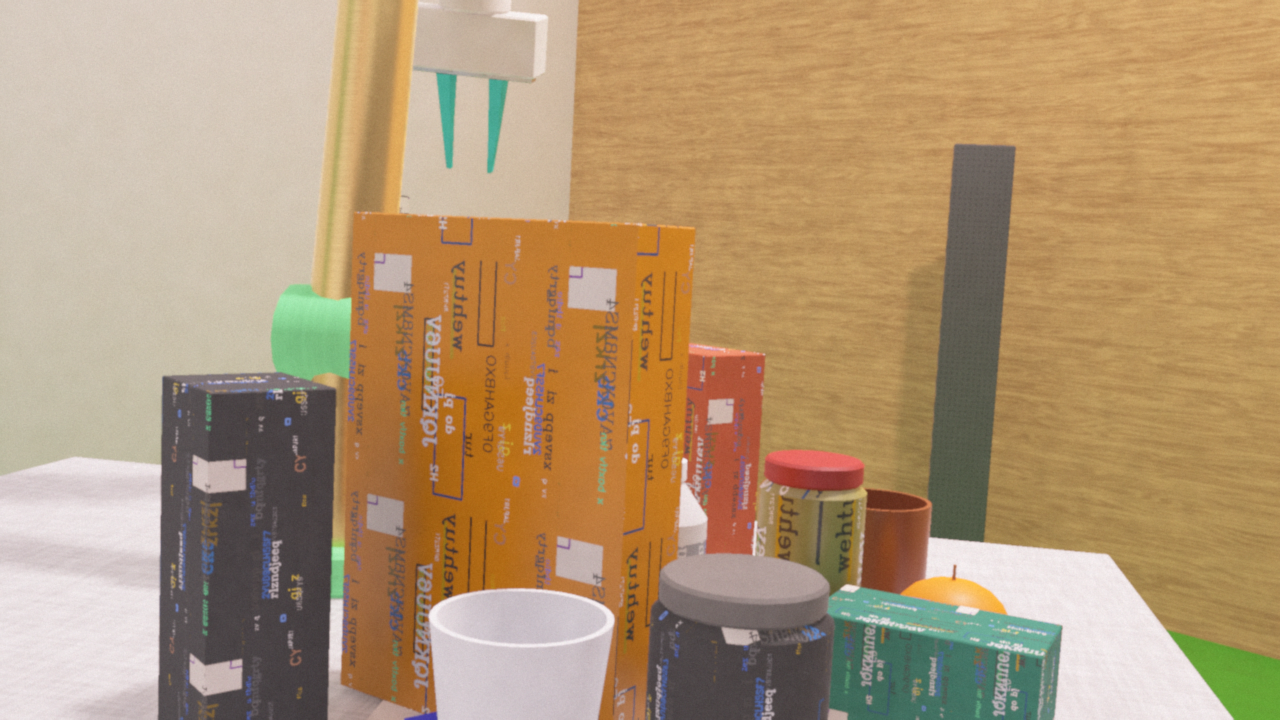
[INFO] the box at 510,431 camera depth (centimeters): 64.9
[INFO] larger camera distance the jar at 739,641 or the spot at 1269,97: spot at 1269,97
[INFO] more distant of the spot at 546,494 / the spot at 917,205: spot at 917,205
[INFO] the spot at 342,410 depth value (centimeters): 91.9
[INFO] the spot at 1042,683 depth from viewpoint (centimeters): 64.3
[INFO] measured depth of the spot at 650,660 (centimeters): 57.9
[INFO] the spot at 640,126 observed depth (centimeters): 447.8
